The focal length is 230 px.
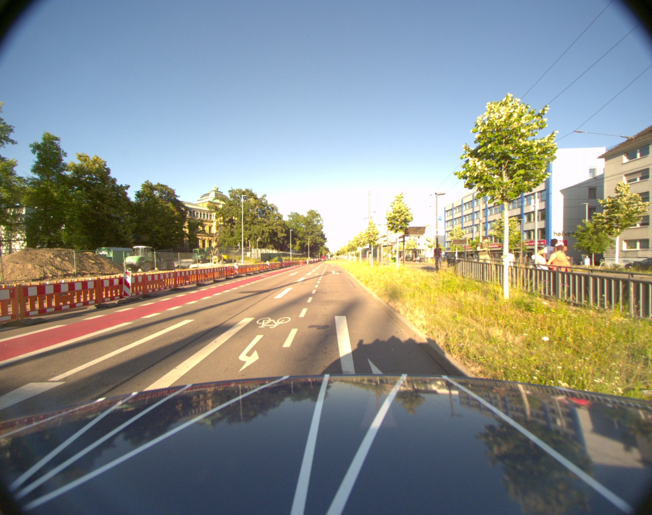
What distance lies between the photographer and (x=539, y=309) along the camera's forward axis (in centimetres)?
584

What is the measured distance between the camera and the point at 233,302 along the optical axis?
29.6 ft

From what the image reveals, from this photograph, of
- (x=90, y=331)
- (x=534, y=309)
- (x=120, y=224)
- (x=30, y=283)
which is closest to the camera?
(x=534, y=309)

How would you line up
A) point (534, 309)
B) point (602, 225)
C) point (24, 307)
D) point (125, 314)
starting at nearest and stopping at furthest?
point (534, 309), point (125, 314), point (24, 307), point (602, 225)

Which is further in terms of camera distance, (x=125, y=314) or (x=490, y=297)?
(x=125, y=314)

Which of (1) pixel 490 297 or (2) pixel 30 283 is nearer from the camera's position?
(1) pixel 490 297

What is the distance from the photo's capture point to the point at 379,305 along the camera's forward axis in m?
7.10

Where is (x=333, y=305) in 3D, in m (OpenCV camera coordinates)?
(0.21, 1.55, 7.79)

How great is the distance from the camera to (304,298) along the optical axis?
9536 mm

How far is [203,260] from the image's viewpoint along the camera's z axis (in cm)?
4112

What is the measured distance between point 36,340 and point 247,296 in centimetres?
610

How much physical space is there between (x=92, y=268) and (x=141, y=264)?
5122 mm

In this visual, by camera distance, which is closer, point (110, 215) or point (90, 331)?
point (90, 331)

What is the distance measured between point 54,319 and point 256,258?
136 ft

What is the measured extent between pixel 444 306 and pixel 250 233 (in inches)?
2475

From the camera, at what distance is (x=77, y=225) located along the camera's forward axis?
3113cm

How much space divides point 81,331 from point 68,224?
37.8m

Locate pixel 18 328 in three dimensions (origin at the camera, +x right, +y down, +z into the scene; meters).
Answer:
(-8.14, 1.81, 6.04)

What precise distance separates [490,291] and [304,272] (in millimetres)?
18890

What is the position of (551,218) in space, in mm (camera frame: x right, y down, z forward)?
(37853, -6970, 38632)

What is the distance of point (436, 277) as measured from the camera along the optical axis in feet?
36.7

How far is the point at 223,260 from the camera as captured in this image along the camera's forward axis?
37008mm

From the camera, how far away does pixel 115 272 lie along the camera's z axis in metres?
18.9
